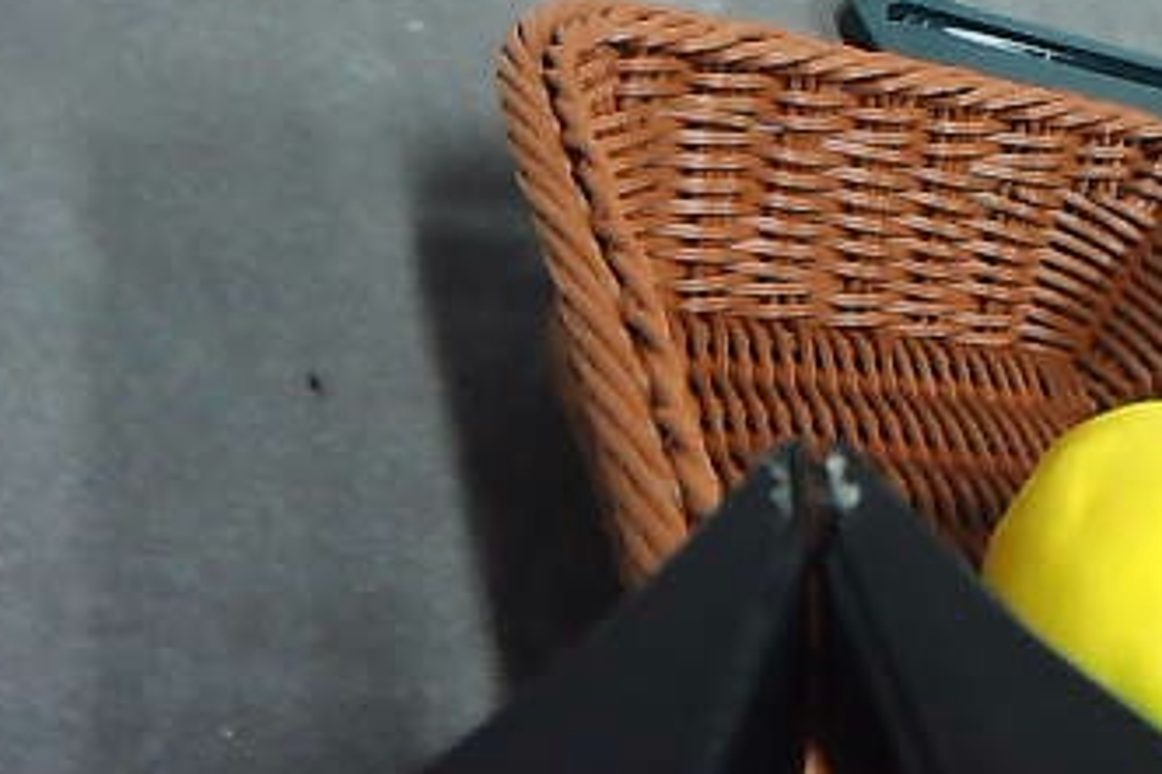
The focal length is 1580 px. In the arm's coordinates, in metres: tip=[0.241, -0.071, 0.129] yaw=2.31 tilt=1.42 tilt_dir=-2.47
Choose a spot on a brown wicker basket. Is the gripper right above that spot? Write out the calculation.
Brown wicker basket: at (824, 208)
Where the gripper would land: below the picture
Offset right in the picture: about 0.039 m
Offset up in the picture: about 0.196 m
Picture right, in the arm's axes = (cos(yaw), sin(yaw)) = (cos(2.31), sin(2.31)) = (-0.674, 0.739)
Picture up, in the arm's axes = (-sin(yaw), cos(yaw)) = (-0.739, -0.674)
Move = offset right * picture right + offset up * picture up = 0.039 * (-0.674, 0.739) + 0.196 * (-0.739, -0.674) = (-0.171, -0.103) m
New position = tip + move = (0.241, -0.071) + (-0.171, -0.103) = (0.070, -0.174) m
Length of the move = sqrt((-0.171)^2 + (-0.103)^2) = 0.200 m
Lined up (within 0.02 m)? 0.200 >= 0.02, so no
